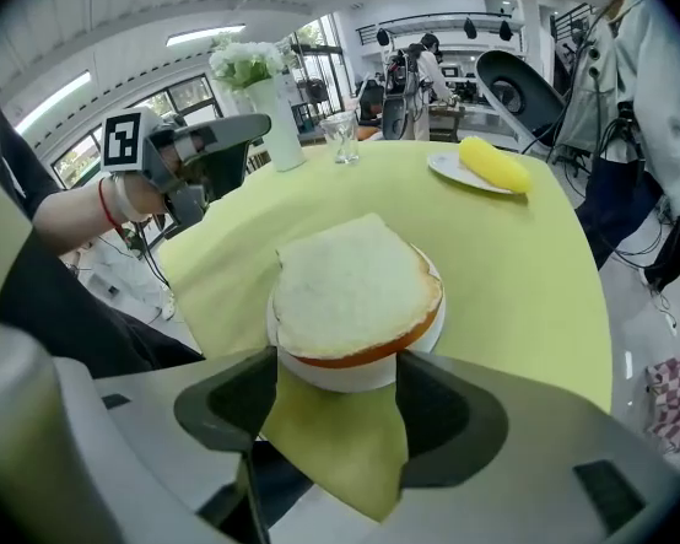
Where in the image do you see a white plate, and how far from the camera (in centimeters)?
(x=432, y=338), 12.0 centimetres
Distance from point (x=468, y=330) to point (x=185, y=149)?
31.5 centimetres.
